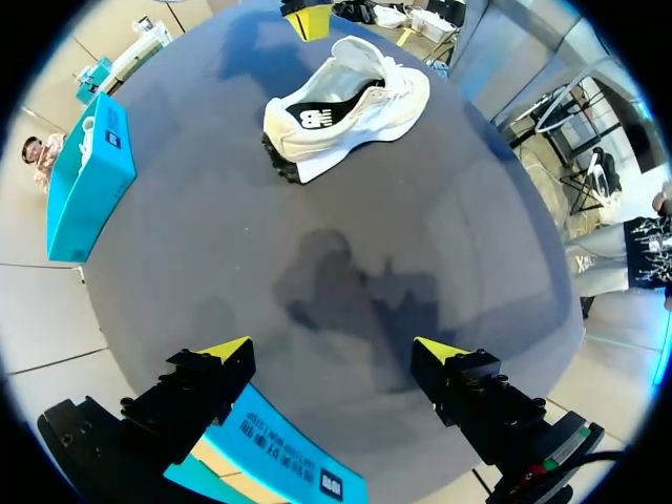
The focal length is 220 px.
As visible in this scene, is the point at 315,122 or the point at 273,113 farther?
the point at 315,122

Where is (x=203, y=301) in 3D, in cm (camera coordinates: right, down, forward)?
(-19.8, 6.8, 28.9)

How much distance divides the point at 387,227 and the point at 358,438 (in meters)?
0.342

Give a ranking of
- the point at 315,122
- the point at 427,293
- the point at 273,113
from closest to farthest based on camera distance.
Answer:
the point at 273,113, the point at 315,122, the point at 427,293

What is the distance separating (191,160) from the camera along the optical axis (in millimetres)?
304

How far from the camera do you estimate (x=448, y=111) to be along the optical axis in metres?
0.309

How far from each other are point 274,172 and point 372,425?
0.421m

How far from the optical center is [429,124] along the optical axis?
1.005 feet

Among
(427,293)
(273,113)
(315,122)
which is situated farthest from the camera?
(427,293)

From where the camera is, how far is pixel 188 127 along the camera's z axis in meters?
0.310

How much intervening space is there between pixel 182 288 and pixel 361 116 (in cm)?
35.4

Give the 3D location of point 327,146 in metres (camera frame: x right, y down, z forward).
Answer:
(-0.008, -0.132, 0.242)

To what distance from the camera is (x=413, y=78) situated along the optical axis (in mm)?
240

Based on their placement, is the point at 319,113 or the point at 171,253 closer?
the point at 319,113

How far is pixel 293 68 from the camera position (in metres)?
0.317

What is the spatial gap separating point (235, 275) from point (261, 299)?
0.052 metres

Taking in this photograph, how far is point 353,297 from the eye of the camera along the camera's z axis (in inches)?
11.41

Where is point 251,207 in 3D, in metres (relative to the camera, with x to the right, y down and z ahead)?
(-0.119, -0.071, 0.298)

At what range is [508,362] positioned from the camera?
0.924 ft

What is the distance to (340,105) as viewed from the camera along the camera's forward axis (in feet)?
0.864

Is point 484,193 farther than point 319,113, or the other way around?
point 484,193

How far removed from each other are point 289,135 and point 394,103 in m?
0.158

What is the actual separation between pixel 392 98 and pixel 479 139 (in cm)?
21.2
